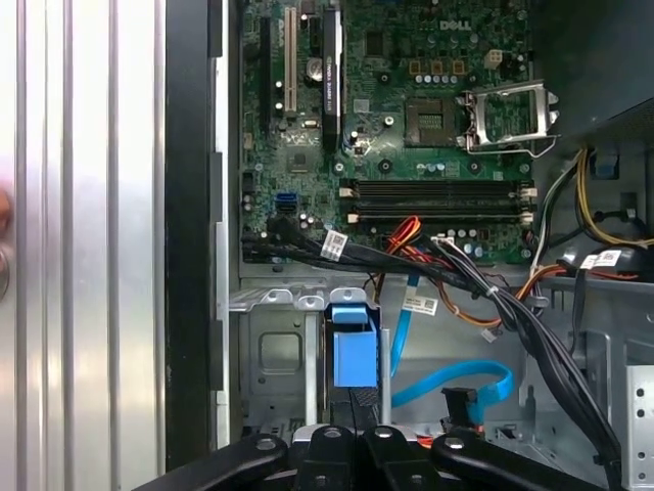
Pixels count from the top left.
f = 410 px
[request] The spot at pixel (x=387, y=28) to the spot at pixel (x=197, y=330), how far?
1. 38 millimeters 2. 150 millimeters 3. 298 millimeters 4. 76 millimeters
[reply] 3
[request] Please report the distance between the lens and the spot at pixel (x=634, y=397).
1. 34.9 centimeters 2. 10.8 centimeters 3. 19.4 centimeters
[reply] 3
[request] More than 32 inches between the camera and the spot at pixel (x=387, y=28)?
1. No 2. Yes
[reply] 1
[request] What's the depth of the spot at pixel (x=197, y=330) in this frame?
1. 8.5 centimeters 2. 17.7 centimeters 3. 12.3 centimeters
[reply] 2
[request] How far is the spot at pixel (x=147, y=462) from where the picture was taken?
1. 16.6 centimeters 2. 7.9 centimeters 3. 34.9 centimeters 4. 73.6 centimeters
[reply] 3
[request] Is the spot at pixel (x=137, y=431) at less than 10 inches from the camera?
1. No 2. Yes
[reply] 1
